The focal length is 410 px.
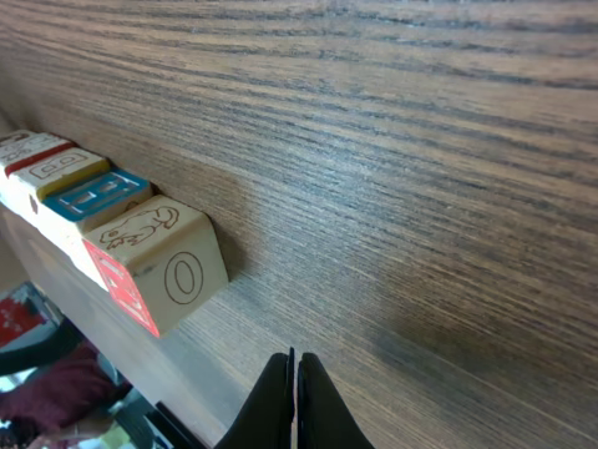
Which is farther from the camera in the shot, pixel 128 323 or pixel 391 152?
pixel 128 323

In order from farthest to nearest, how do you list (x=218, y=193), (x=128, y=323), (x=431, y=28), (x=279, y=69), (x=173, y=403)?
1. (x=173, y=403)
2. (x=128, y=323)
3. (x=218, y=193)
4. (x=279, y=69)
5. (x=431, y=28)

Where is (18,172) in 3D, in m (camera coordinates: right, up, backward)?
(-0.111, 0.020, -0.157)

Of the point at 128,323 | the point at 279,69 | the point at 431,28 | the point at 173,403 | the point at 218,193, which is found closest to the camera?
the point at 431,28

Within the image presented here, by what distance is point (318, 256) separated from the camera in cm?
10.1

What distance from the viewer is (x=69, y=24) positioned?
121 mm

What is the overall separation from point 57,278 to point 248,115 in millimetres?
430

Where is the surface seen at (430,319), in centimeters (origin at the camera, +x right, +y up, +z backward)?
(2.8, -2.0, -8.7)

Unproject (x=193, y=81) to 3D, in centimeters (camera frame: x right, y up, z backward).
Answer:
(-2.5, 3.4, -9.7)

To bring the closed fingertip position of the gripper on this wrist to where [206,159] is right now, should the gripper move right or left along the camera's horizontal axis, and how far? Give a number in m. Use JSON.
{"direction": "left", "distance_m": 0.024}

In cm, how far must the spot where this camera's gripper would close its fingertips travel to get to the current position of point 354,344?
2.3

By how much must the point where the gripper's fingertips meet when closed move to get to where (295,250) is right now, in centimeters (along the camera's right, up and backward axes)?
(0.0, 2.8, -1.0)

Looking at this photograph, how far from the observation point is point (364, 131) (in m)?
0.072

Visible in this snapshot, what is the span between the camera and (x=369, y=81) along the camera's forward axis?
0.066m

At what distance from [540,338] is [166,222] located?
4.02 inches

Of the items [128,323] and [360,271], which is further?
[128,323]

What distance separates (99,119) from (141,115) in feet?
0.106

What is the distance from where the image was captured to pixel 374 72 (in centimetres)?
6.5

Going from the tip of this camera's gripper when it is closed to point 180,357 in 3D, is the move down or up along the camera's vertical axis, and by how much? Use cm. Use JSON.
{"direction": "down", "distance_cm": 4.8}

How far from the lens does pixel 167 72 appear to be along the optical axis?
0.332 ft

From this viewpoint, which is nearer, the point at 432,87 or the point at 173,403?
the point at 432,87

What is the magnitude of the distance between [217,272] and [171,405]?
30.6 centimetres

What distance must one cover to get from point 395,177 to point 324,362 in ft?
0.249

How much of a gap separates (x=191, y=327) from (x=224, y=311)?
0.052 m

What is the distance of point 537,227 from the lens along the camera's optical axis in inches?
2.40

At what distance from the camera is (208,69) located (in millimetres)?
91

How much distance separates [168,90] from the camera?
0.105 metres
